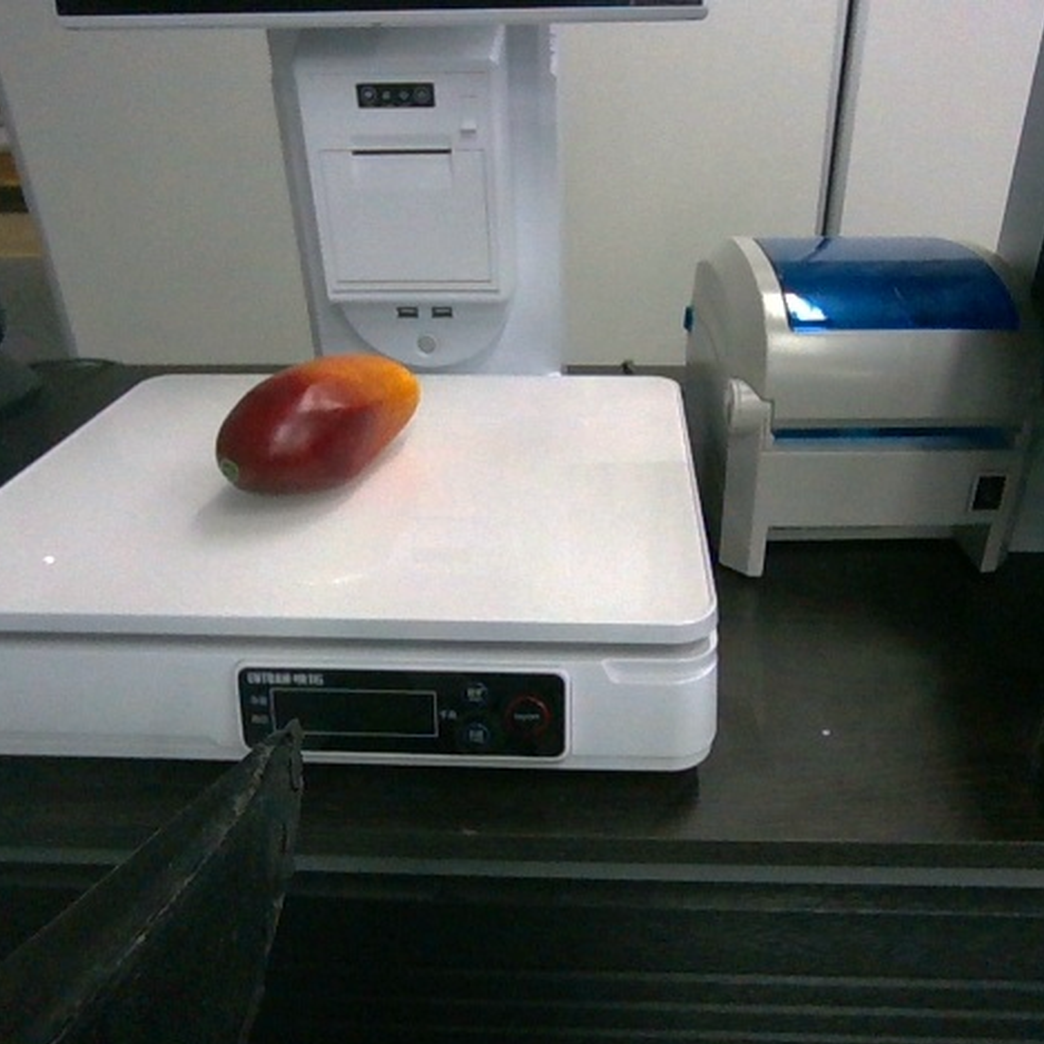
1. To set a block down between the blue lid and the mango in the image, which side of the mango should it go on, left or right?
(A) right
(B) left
(A)
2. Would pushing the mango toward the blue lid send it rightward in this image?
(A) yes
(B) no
(A)
